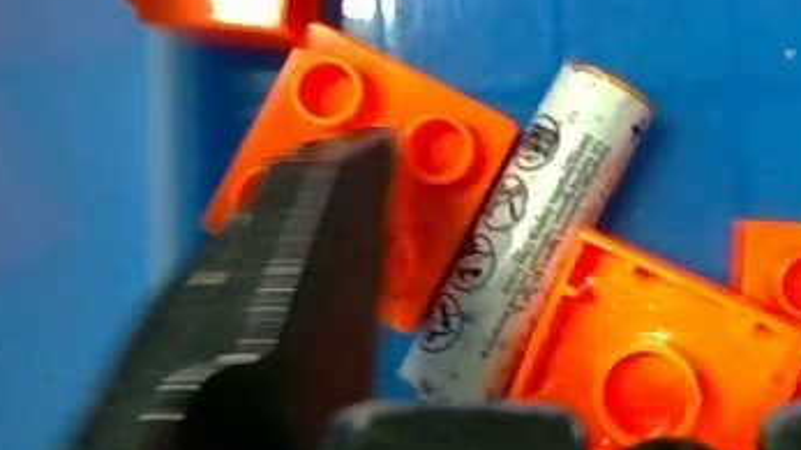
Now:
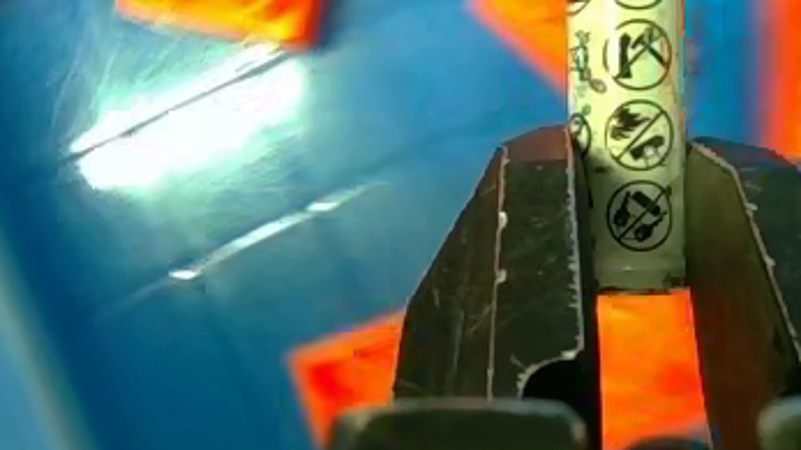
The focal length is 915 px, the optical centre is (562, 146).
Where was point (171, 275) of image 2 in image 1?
out of view
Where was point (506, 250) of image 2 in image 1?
on the gripper
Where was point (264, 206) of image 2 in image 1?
hidden
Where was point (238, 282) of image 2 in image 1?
out of view
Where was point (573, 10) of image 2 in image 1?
out of view
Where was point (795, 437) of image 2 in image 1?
on the gripper
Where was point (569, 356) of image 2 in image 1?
on the gripper
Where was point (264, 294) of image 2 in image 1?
out of view
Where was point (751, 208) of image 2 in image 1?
on the gripper
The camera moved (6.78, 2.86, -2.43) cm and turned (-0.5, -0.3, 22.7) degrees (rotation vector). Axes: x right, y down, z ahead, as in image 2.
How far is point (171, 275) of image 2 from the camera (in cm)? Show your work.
Match in image 1: out of view, so can't triangulate
Depth ≈ 15.2 cm
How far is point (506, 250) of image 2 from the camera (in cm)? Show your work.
Match in image 1: it moves with the camera, so can't triangulate
Depth ≈ 7.7 cm
